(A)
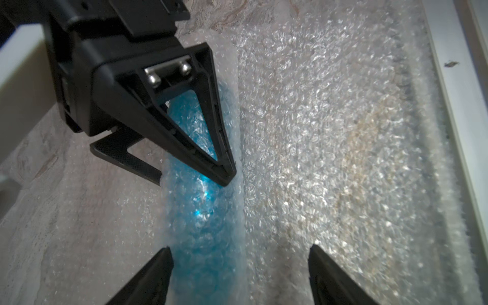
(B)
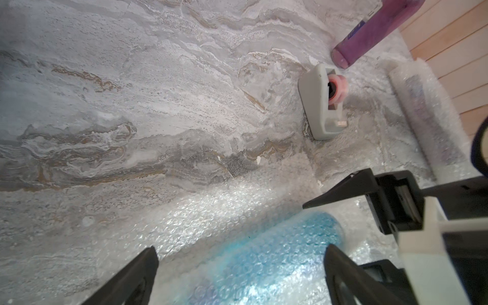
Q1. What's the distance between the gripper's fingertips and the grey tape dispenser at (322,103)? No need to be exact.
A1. I estimate 27 cm.

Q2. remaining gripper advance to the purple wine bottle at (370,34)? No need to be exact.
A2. The purple wine bottle at (370,34) is 32 cm ahead.

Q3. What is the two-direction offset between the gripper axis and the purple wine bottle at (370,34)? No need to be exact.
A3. 25 cm to the right and 13 cm up to line up with the purple wine bottle at (370,34).

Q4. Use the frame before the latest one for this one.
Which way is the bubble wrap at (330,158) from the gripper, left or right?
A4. Looks like right.

